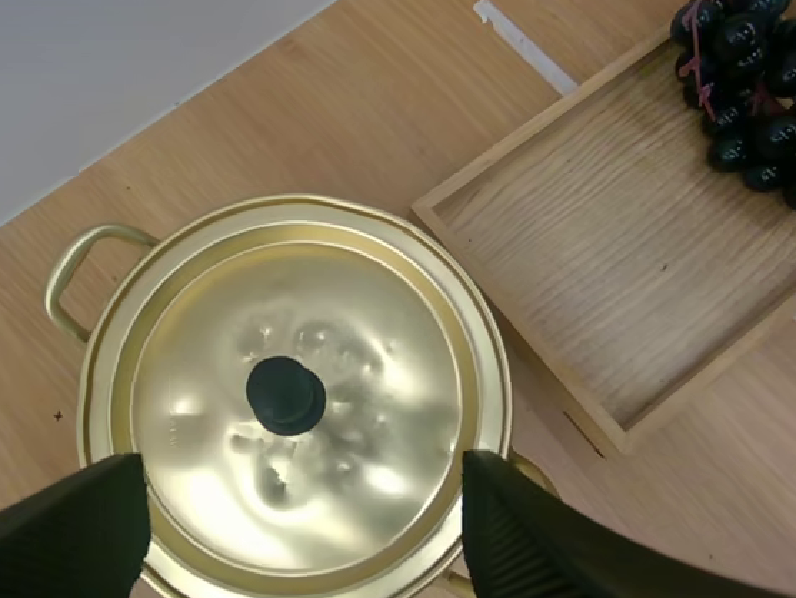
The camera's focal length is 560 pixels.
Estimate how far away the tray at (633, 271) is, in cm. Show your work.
True size ≈ 15.7 cm
Edges: (535, 119), (727, 365)
Size in the image = √((727 − 535)² + (365 − 119)²) = 312 px
Depth = focal length × true size ÷ size in the image = 560 × 15.7 ÷ 312 = 28.2 cm
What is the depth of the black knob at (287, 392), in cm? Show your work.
True size ≈ 2.4 cm
Edges: (263, 426), (305, 368)
Size in the image = √((305 − 263)² + (426 − 368)²) = 72 px
Depth = focal length × true size ÷ size in the image = 560 × 2.4 ÷ 72 = 18.7 cm
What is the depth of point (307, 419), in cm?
20.2
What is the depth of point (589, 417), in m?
0.26
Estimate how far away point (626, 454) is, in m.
0.28
